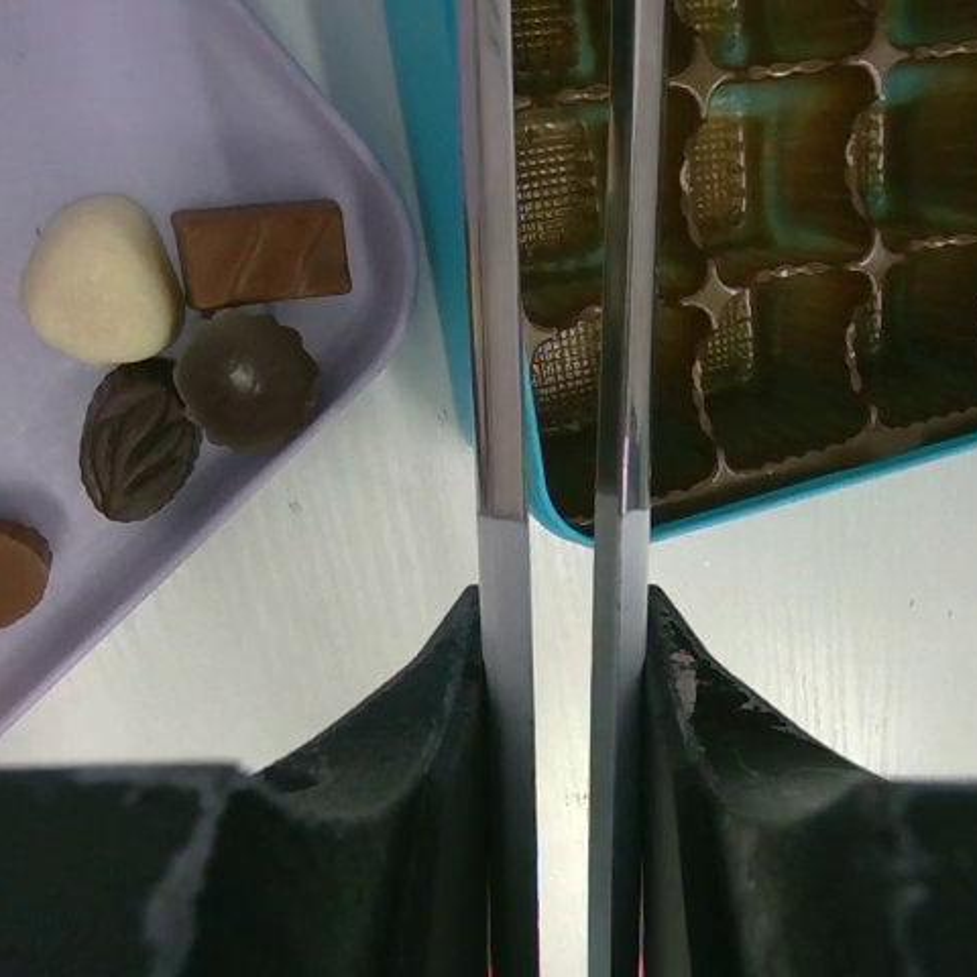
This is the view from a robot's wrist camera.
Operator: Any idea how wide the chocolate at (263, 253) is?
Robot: 1.9 centimeters
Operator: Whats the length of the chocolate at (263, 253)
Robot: 3.3 centimeters
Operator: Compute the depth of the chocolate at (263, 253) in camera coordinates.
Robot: 18.1 centimeters
